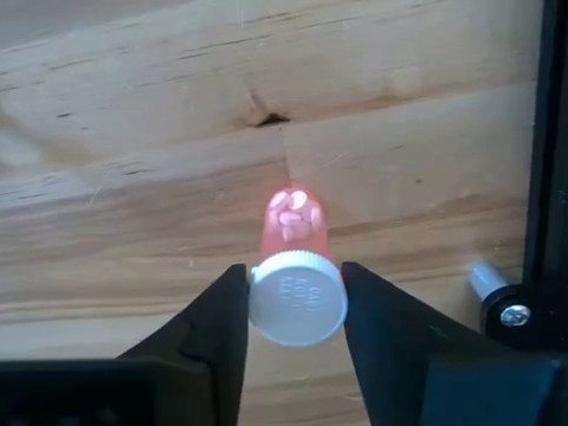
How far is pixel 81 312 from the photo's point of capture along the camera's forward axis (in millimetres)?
182

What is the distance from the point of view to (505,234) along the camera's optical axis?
161 millimetres

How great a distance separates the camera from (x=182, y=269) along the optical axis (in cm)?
17.1

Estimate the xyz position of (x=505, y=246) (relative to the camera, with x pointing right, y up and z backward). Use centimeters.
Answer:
(9.2, -1.4, -16.3)

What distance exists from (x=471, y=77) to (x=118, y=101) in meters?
0.128

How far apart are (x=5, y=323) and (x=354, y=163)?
188 millimetres

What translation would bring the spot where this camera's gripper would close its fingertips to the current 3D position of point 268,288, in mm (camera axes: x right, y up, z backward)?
(-8, 0, 16)

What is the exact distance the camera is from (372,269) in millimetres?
170

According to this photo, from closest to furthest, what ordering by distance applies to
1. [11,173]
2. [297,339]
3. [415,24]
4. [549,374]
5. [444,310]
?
[549,374] → [297,339] → [415,24] → [11,173] → [444,310]

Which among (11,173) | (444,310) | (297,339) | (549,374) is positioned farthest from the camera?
(444,310)

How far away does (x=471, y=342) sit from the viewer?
0.065 m

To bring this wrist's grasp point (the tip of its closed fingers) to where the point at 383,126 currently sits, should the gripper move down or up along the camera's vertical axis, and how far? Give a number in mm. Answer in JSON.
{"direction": "up", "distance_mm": 51}

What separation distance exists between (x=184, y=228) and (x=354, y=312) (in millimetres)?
94

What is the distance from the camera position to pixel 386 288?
0.089 metres

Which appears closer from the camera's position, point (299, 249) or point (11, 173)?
point (299, 249)

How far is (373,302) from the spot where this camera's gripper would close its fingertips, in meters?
0.031

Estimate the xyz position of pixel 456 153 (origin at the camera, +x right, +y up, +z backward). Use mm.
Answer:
(65, 23, -148)

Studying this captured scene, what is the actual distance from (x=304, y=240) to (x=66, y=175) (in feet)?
0.351

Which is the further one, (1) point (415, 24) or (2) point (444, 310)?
(2) point (444, 310)

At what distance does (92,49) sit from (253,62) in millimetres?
58

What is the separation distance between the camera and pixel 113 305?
0.179 meters

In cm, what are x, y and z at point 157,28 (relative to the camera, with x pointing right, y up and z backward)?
(-4.4, 6.4, -13.1)

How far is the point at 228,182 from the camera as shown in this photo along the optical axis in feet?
0.506

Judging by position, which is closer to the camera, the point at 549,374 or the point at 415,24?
the point at 549,374

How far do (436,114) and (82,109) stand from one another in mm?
133

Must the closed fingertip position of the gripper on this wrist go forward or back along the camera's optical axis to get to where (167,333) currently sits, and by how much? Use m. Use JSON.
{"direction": "back", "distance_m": 0.045}

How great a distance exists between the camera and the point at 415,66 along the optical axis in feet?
0.446
